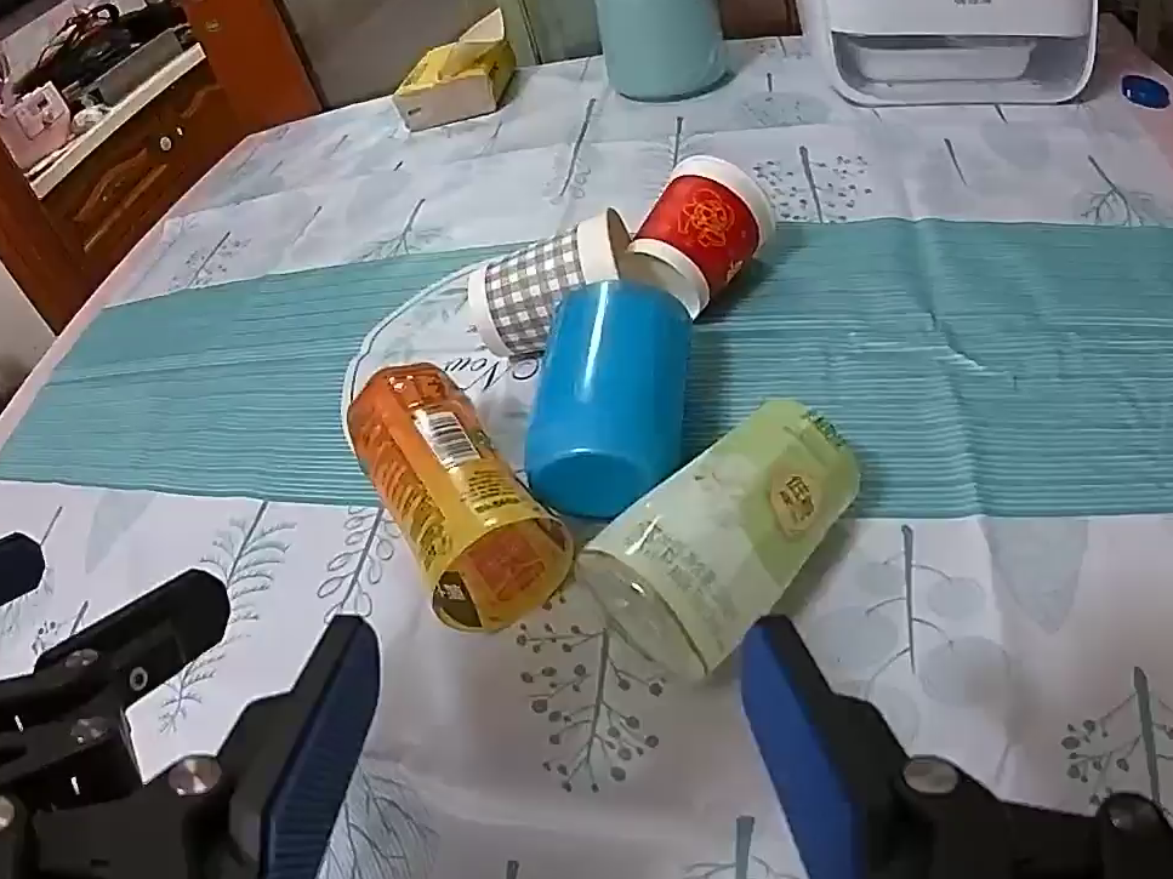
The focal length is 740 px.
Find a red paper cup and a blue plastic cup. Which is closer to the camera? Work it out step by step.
Red paper cup: at (709, 221), depth ≈ 38.0 cm
Blue plastic cup: at (607, 423), depth ≈ 30.4 cm
Compare the depths: 30.4 < 38.0
Closer: blue plastic cup
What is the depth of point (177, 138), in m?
1.59
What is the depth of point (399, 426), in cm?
32.3
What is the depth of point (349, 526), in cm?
37.4
